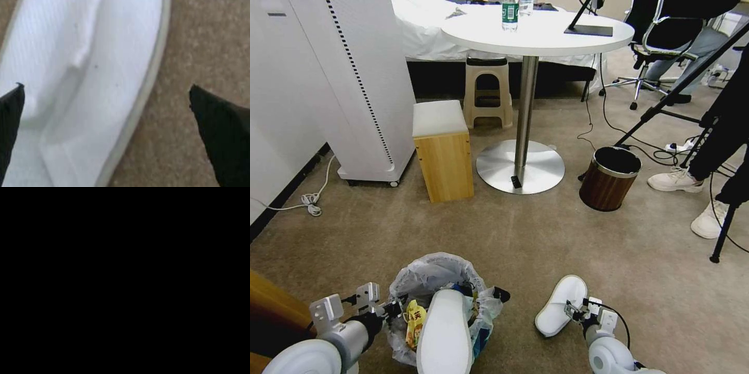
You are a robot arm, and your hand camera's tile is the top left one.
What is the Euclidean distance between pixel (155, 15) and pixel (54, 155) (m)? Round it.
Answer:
0.10 metres
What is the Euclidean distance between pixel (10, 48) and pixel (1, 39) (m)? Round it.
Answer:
0.02 metres
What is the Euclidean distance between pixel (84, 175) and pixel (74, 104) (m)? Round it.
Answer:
0.03 metres
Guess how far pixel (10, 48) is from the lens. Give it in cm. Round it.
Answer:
16 centimetres
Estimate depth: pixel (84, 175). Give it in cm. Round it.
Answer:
14 centimetres
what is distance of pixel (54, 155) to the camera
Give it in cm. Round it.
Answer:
14 centimetres
